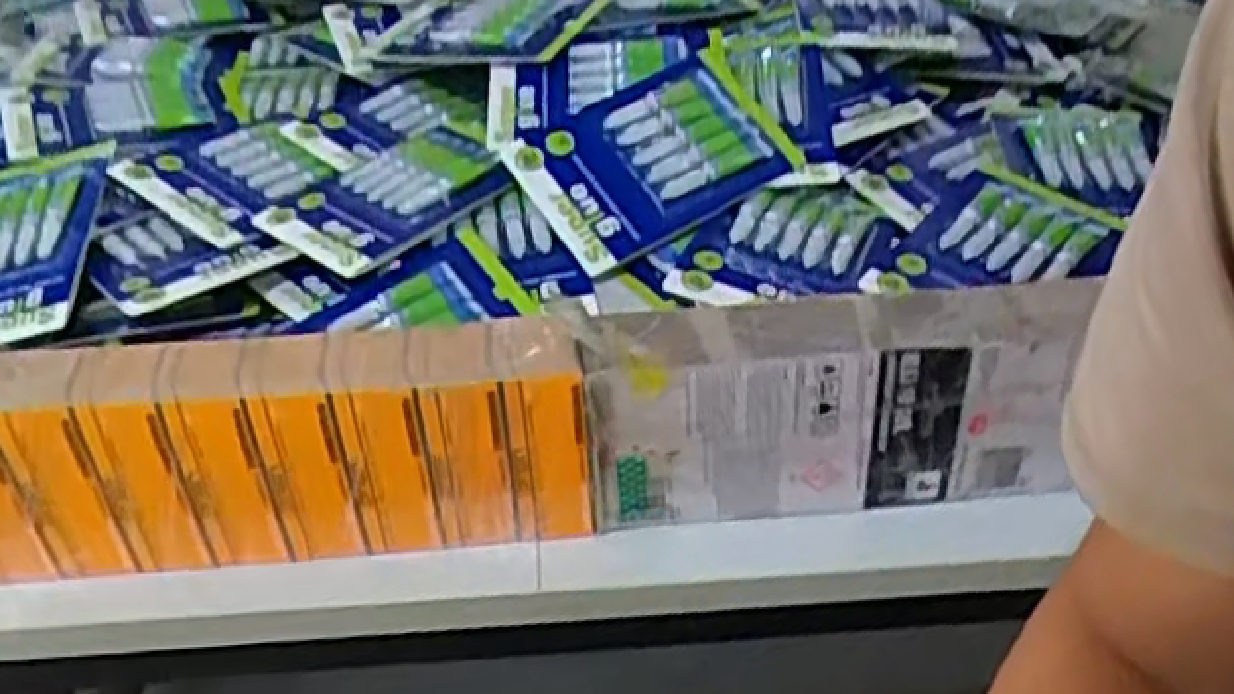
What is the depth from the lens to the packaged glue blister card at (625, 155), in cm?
78.5
